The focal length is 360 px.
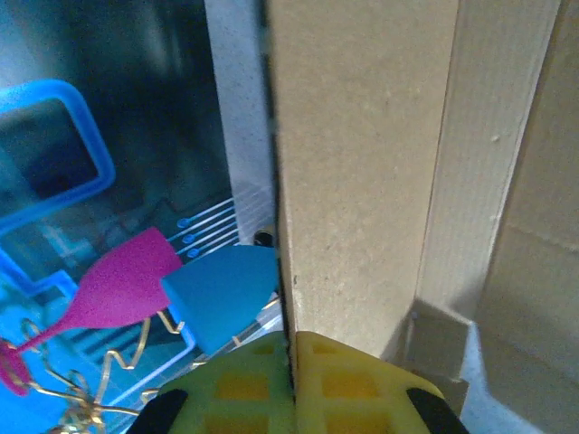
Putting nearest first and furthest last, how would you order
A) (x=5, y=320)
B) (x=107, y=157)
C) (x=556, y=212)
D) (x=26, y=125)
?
(x=556, y=212) → (x=26, y=125) → (x=107, y=157) → (x=5, y=320)

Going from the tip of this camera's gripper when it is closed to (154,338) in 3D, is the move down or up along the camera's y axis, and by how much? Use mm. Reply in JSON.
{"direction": "down", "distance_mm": 182}

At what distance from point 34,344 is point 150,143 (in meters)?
0.232

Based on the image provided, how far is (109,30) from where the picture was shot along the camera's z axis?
1.033 ft

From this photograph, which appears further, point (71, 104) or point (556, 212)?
point (71, 104)

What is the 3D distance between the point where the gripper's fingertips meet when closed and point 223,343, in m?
0.241

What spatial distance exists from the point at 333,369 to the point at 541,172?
16.5cm

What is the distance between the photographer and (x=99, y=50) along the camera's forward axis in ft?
1.050

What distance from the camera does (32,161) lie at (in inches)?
13.34

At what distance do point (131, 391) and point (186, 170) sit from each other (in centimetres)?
50.2

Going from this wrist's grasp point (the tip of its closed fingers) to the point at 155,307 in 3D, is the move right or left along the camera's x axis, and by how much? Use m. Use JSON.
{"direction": "left", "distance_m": 0.138}

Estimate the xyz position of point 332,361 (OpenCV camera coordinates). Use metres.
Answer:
(0.009, 0.030, 0.075)

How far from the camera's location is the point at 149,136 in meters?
0.402

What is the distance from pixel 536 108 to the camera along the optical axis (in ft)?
0.539

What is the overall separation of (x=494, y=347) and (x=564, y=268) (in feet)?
0.235

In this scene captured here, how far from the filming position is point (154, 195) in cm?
45.6

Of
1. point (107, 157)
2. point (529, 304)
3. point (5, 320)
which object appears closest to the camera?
point (529, 304)

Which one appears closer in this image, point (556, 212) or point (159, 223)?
point (556, 212)

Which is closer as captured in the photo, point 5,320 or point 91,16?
point 91,16

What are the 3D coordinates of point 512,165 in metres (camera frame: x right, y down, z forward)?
(0.114, -0.029, 0.180)

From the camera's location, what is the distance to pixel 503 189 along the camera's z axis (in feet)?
0.614

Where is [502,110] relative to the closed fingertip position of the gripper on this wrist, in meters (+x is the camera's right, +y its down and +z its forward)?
(0.101, -0.088, 0.077)

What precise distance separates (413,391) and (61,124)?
0.385 meters

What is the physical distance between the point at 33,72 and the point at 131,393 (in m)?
0.627

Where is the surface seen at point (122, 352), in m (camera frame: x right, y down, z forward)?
(-0.290, 0.227, 0.605)

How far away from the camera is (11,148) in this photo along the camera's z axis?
0.322m

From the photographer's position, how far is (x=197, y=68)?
0.390 m
